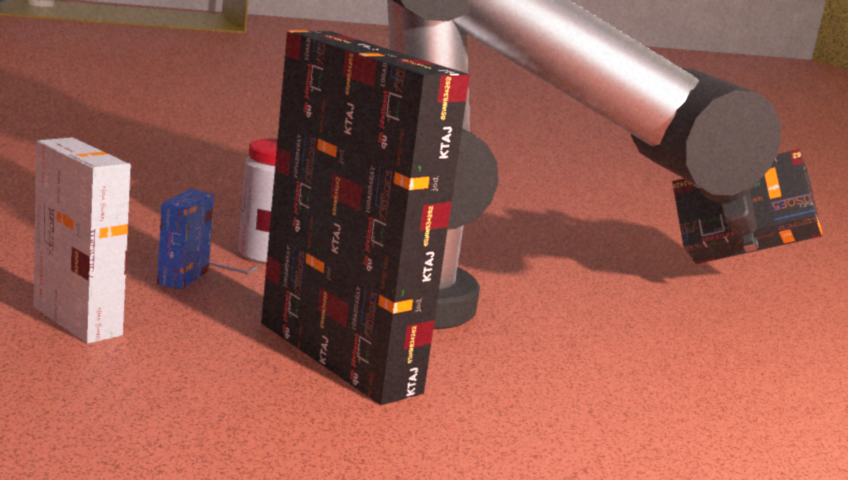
How far apart are the box at pixel x=81, y=237 and point x=221, y=265 in real space, point to point, in centimeters? Digits only.
26.1
camera distance: point x=65, y=254 less than point x=221, y=265? True or false?
true
For the box at pixel x=81, y=237 and point x=539, y=129, which is farther from the camera?
point x=539, y=129
Tell me how far into the scene point x=256, y=199 sits, measured from the camera. In centimeters, please. Digits only.
121.0
Would point x=341, y=17 be farther from the viewpoint than point x=131, y=266? True or false?
true
